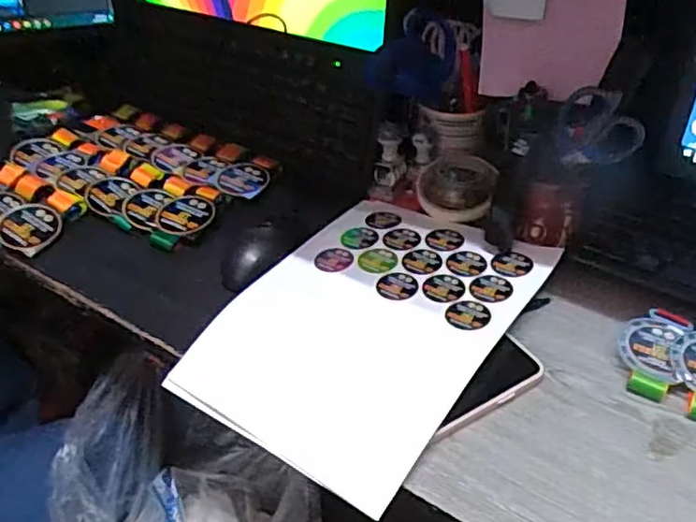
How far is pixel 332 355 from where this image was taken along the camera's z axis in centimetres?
51.9

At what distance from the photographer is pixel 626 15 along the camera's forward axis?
0.563 m

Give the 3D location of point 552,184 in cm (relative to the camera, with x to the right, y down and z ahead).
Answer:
(18.3, -6.8, 56.6)

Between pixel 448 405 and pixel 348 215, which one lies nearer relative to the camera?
pixel 448 405

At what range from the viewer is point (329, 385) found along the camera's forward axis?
1.639 feet

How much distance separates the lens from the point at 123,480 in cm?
71.9

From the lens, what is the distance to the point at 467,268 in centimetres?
57.5

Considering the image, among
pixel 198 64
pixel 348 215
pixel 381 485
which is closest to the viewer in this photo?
pixel 381 485

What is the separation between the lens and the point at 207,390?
0.502 meters

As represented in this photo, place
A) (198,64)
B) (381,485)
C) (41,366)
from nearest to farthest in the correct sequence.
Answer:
1. (381,485)
2. (198,64)
3. (41,366)

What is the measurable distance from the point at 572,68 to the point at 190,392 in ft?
1.480

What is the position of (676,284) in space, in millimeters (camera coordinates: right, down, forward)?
(299, 22, 574)

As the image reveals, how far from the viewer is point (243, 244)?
616 mm

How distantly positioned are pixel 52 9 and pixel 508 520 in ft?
3.012

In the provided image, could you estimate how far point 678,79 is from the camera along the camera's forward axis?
1.838 ft

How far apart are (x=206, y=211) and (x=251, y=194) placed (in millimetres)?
57

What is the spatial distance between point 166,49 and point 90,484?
1.818 ft

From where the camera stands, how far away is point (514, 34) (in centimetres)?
60.8

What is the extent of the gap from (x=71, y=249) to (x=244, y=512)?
1.186 ft

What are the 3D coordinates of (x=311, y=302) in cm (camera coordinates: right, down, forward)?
(-3.2, 3.7, 55.6)

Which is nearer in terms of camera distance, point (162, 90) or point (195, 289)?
point (195, 289)

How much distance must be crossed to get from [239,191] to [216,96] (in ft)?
0.569

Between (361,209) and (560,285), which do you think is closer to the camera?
(560,285)
